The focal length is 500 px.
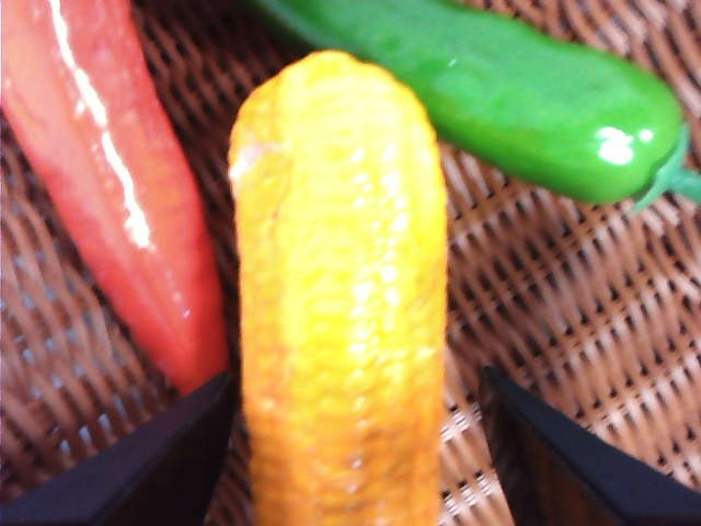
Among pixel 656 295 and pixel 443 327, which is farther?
pixel 656 295

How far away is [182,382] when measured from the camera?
128 millimetres

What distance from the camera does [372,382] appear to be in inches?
3.81

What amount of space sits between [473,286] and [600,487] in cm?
7.6

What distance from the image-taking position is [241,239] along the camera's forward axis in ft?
0.361

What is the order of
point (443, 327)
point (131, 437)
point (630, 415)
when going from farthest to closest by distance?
point (630, 415)
point (443, 327)
point (131, 437)

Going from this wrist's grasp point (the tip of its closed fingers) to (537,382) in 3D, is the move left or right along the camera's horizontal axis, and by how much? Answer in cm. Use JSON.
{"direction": "right", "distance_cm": 5.0}

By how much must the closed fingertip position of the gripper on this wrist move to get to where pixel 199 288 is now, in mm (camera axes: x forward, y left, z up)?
(5, 42, 23)

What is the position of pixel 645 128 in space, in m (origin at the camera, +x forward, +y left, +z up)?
(0.104, -0.060, 0.028)

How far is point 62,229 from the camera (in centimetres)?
14.1

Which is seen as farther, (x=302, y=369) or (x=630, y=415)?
(x=630, y=415)

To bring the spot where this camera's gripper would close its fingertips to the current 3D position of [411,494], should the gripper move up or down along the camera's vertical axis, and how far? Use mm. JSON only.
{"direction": "down", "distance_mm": 18}

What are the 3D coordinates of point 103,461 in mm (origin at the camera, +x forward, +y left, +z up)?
(81, 41, -32)

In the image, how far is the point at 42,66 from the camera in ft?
0.344

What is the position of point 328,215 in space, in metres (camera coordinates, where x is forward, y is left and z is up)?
(0.096, 0.006, 0.009)

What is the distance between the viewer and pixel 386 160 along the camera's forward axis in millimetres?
97

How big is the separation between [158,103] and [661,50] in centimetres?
14.0

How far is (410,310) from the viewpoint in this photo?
0.329ft

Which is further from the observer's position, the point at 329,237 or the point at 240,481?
the point at 240,481

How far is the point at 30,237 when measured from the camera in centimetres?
14.2

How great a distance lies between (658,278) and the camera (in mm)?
141

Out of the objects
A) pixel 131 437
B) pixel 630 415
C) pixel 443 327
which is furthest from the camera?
pixel 630 415

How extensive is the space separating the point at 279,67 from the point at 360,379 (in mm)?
94

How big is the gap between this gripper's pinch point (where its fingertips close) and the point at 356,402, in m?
0.027

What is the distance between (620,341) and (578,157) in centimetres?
6.2

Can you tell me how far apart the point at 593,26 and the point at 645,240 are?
0.210 ft

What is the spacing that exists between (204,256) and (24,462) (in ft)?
0.271
